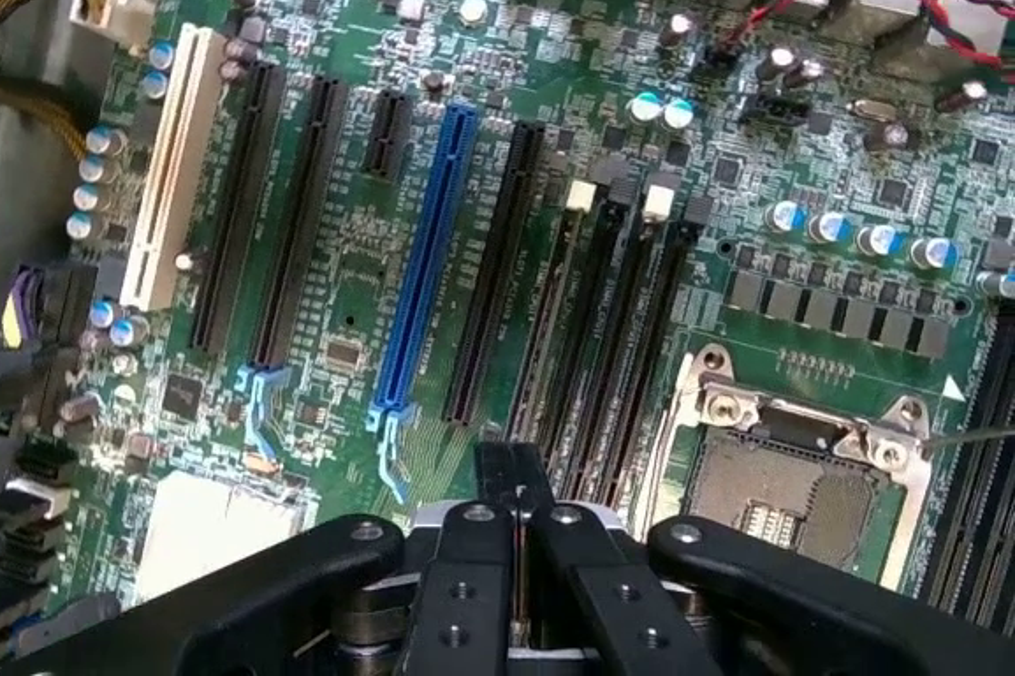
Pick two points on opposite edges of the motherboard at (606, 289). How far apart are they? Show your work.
Real size ≈ 27.5 cm
Edge pixels: (74, 252), (994, 316)
Apparent size = sqrt((994 - 74)^2 + (316 - 252)^2) = 922 px
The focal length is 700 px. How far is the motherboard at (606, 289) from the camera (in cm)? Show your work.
Depth = focal length * real size / apparent size = 700 * 27.5 / 922 = 20.9 cm
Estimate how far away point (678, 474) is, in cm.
20.1
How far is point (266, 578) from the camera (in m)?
0.09
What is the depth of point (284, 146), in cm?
21.4
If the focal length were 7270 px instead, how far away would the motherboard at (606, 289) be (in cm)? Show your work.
Depth = focal length * real size / apparent size = 7270 * 27.5 / 922 = 216.8 cm
